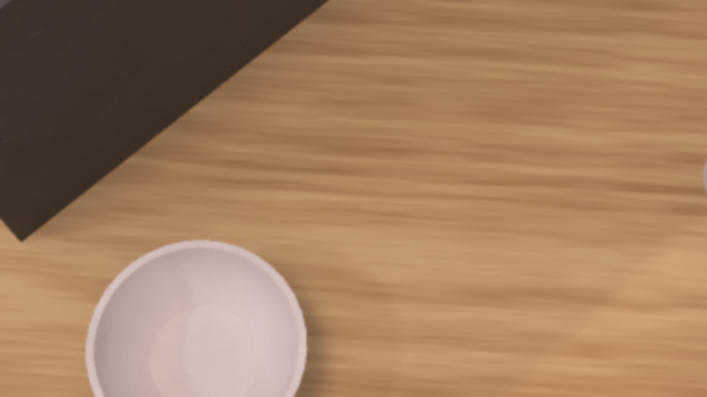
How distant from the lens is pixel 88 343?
517mm

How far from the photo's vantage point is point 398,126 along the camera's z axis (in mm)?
578

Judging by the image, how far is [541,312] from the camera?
0.553m

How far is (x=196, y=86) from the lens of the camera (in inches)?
22.24

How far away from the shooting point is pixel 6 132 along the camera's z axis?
474mm

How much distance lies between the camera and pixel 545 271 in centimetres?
55.8

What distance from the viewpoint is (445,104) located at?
581mm
